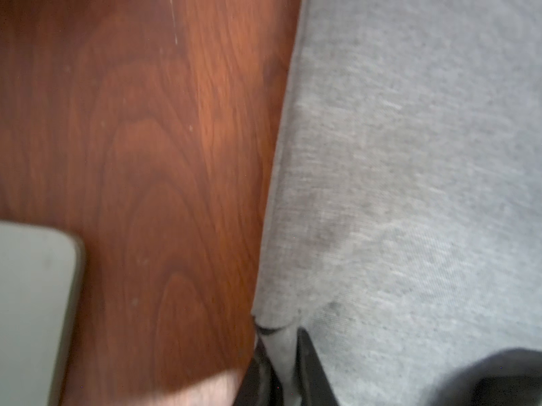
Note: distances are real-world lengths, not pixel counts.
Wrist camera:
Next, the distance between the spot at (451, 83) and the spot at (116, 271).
15.4cm
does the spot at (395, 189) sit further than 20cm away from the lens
no
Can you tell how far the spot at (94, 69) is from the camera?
9.9cm
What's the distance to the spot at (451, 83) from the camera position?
8.8cm
